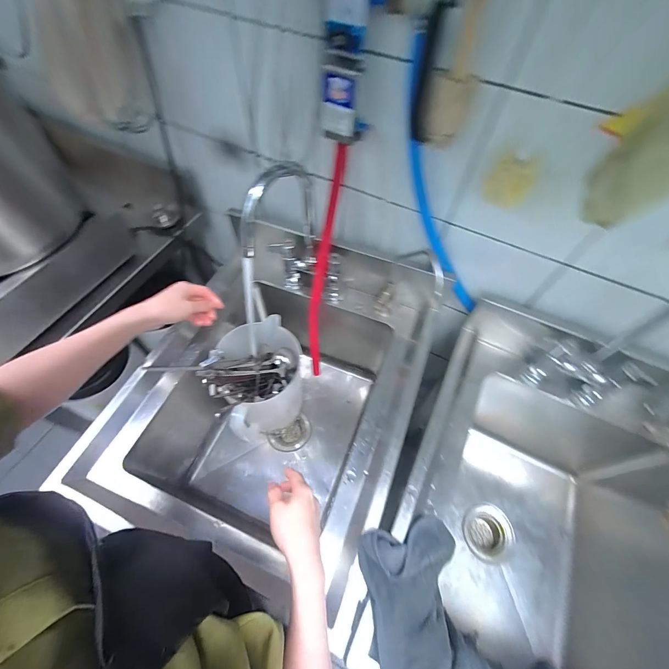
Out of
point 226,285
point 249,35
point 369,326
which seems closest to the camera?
point 249,35

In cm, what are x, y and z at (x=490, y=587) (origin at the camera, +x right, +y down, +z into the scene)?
(33.5, 54.2, 68.0)

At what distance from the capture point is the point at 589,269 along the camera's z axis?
1.627 ft

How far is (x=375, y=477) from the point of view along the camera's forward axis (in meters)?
0.516

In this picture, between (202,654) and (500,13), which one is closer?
(202,654)

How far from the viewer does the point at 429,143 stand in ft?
1.408

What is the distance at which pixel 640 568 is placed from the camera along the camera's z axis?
641mm

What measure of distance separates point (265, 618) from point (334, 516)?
0.792ft

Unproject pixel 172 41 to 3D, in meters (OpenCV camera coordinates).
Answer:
(-0.313, -0.567, 0.613)

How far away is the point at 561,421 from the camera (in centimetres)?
66.7

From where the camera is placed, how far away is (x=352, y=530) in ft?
1.564

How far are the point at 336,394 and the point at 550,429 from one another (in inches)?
20.13

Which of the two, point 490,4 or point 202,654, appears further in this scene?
point 490,4

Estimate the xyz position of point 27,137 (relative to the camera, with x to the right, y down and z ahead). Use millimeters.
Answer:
(-484, -311, 500)

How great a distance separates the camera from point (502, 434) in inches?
31.03

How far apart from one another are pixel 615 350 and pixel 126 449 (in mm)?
826

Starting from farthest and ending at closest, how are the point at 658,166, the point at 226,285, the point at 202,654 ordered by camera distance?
the point at 226,285
the point at 658,166
the point at 202,654

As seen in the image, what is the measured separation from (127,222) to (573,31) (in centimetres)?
76.7

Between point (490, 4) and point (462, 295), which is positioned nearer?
point (490, 4)

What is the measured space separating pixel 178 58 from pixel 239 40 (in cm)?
24.6

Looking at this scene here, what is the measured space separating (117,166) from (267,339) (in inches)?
28.56

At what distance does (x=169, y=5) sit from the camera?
1.660ft

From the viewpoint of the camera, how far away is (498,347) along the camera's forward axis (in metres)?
0.684
